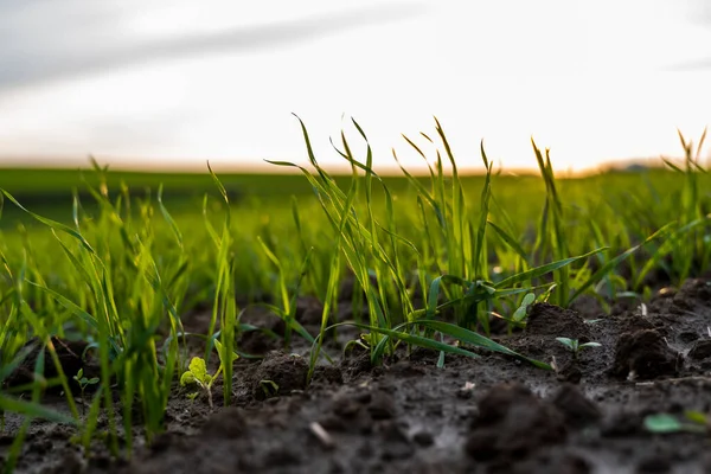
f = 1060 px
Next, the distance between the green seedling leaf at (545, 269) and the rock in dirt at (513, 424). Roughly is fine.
about 15 cm
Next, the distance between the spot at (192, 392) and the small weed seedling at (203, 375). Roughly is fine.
about 4 cm
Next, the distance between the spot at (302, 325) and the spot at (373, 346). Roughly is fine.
about 19 cm
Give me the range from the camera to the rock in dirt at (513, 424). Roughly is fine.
about 44 cm
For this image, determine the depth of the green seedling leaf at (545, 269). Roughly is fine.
about 57 cm
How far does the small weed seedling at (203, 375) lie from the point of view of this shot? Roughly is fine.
about 56 cm
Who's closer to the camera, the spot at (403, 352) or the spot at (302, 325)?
the spot at (403, 352)
